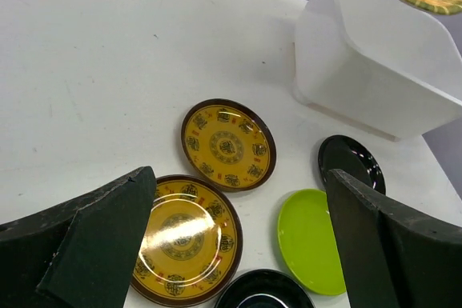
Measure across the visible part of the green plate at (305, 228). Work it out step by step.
Physical size ≈ 13.9 cm
Opposite edges: (296, 192), (318, 293)
Size in the image = √((318 − 296)² + (293 − 192)²) = 103 px
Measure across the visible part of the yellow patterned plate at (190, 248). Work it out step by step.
Physical size ≈ 14.6 cm
Opposite edges: (176, 306), (207, 183)
Size in the image = √((207 − 176)² + (306 − 183)²) = 127 px
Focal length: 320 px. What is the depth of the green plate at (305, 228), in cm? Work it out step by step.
Depth = focal length × physical size ÷ size in the image = 320 × 13.9 ÷ 103 = 43.2 cm
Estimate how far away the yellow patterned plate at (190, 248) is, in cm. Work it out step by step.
Depth = focal length × physical size ÷ size in the image = 320 × 14.6 ÷ 127 = 36.8 cm
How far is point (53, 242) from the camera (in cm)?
7.6
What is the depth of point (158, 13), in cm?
54.1
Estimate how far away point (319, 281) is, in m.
0.42
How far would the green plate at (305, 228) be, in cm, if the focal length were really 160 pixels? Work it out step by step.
Depth = focal length × physical size ÷ size in the image = 160 × 13.9 ÷ 103 = 21.6 cm
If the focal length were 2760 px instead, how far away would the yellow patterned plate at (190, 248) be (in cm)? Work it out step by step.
Depth = focal length × physical size ÷ size in the image = 2760 × 14.6 ÷ 127 = 317.3 cm
